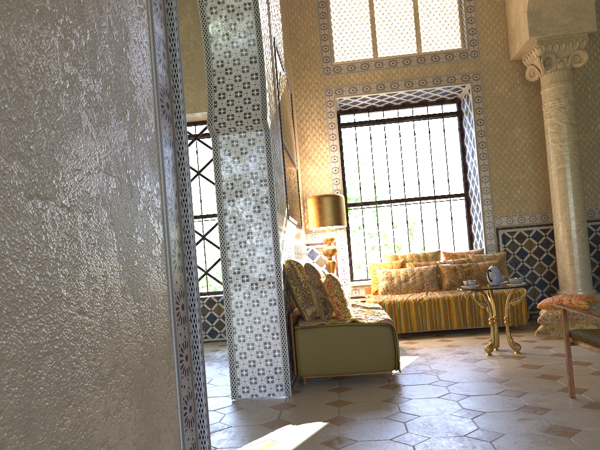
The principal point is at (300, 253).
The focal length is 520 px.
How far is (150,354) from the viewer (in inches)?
78.8

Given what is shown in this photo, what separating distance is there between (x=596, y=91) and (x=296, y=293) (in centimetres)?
817

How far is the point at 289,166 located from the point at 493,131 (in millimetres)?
4455

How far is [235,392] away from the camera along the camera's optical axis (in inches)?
237

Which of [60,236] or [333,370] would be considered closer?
[60,236]

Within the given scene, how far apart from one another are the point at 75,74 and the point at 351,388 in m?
5.22

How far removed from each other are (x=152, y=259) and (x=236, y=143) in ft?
13.7

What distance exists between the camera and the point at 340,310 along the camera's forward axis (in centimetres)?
642

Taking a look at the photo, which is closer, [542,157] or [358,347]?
[358,347]

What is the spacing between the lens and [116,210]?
180 cm

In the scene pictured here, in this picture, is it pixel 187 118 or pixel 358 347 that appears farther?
pixel 187 118

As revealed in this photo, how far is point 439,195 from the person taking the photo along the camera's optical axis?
461 inches

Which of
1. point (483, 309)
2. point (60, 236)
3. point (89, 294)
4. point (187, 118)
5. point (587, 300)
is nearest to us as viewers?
point (60, 236)

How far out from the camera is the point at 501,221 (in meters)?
10.7

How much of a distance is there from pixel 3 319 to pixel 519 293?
30.9 ft

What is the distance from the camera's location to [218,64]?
6.08 meters

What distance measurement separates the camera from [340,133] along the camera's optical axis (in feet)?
39.1

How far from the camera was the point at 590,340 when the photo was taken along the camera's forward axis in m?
4.69

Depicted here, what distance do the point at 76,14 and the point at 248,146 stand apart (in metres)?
4.46

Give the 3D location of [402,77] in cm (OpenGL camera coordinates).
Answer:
(214, 371, -1088)

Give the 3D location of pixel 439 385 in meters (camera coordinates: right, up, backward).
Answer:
(1.60, -1.51, -5.97)

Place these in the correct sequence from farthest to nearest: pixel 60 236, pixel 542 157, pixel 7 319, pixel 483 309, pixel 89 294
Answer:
pixel 542 157
pixel 483 309
pixel 89 294
pixel 60 236
pixel 7 319

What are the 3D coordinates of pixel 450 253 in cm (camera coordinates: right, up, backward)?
(308, 1, -1061)
